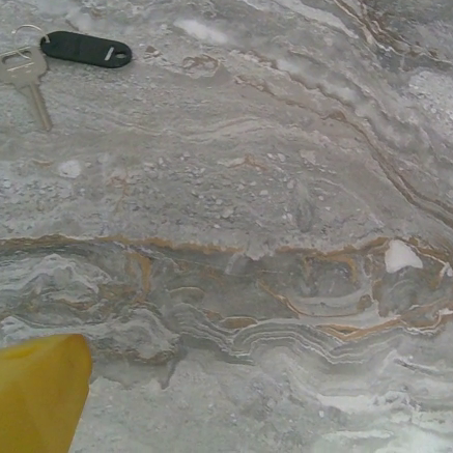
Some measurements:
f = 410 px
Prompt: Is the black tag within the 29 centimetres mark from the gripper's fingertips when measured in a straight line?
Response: Yes.

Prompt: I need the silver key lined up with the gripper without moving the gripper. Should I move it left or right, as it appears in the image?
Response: Right.

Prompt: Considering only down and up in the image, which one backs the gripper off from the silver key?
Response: Down.

